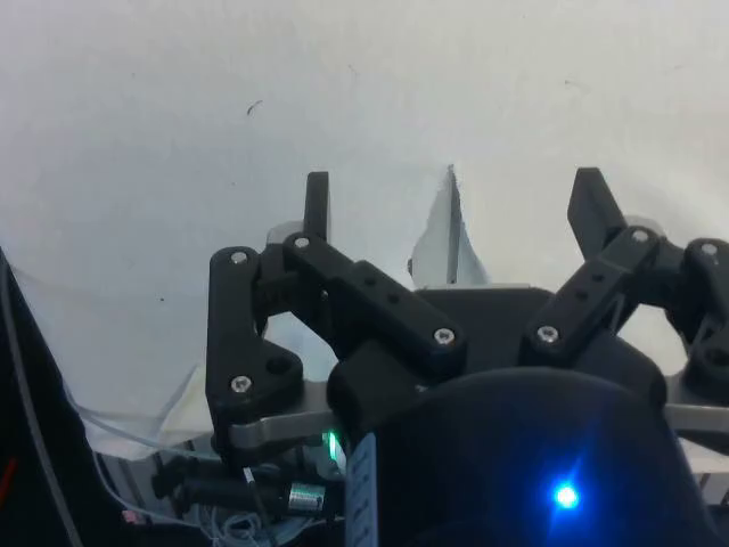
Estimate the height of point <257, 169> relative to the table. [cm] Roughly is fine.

0 cm

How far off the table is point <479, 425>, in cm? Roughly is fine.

40 cm

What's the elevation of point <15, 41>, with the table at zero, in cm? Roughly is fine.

0 cm

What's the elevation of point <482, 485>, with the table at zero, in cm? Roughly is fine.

41 cm

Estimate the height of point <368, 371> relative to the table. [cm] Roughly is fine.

37 cm

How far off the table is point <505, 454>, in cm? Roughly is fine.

40 cm

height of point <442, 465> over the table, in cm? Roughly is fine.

40 cm

